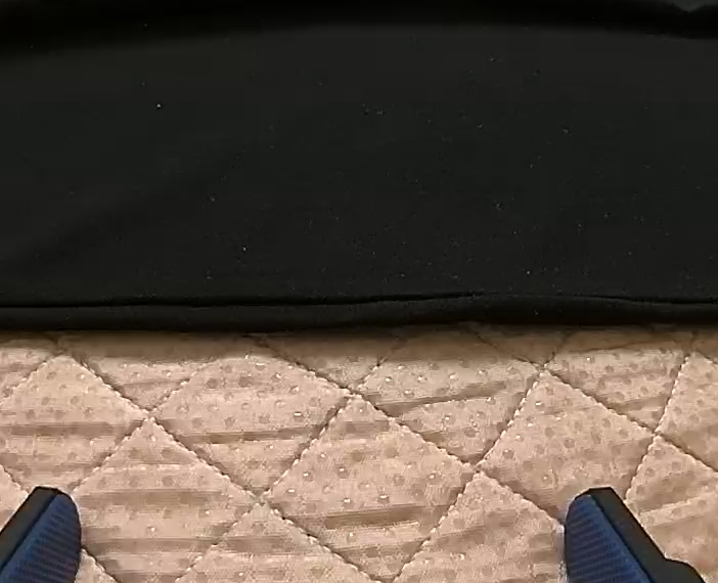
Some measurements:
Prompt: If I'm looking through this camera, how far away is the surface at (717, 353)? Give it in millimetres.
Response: 139

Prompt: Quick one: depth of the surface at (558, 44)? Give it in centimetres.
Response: 23

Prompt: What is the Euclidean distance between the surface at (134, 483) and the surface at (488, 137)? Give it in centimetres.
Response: 14

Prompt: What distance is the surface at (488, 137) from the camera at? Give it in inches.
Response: 7

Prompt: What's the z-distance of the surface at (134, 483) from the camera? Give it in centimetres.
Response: 12

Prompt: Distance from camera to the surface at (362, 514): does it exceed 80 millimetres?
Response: Yes.

